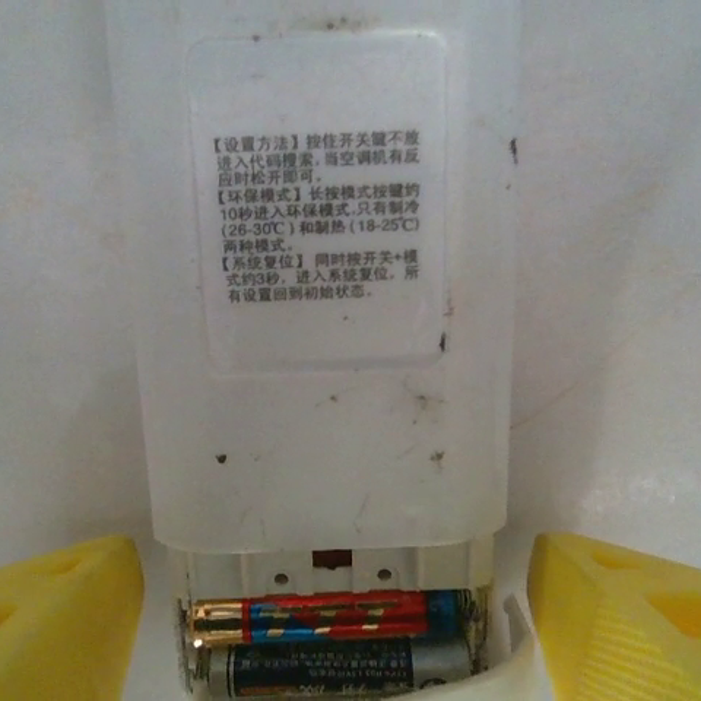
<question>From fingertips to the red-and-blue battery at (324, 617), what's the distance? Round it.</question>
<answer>0.01 m</answer>
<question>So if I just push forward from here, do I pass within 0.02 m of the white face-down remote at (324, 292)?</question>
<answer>no</answer>
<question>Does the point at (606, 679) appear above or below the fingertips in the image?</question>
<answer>below</answer>
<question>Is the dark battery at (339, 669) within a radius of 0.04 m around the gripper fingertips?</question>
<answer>yes</answer>
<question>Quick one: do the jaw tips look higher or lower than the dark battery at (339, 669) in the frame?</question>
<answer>higher</answer>
